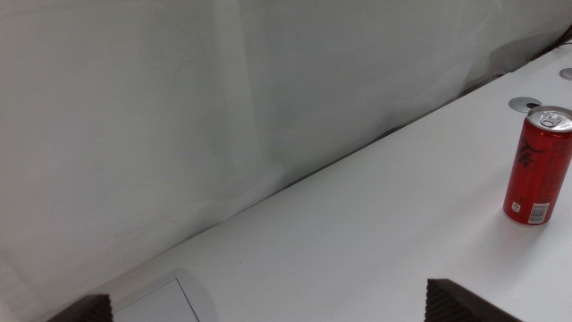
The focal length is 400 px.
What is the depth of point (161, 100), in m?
0.418
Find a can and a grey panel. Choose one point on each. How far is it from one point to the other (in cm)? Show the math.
Can: at (539, 165), depth ≈ 42.9 cm
Grey panel: at (161, 303), depth ≈ 48.7 cm
Gap across the image ≈ 44.9 cm
Depth gap = 48.7 − 42.9 = 5.8 cm
Distance = √(gap across the image² + depth gap²) = √(44.9² + 5.8²) = 45.3 cm
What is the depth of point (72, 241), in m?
0.437
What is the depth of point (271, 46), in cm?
46.1
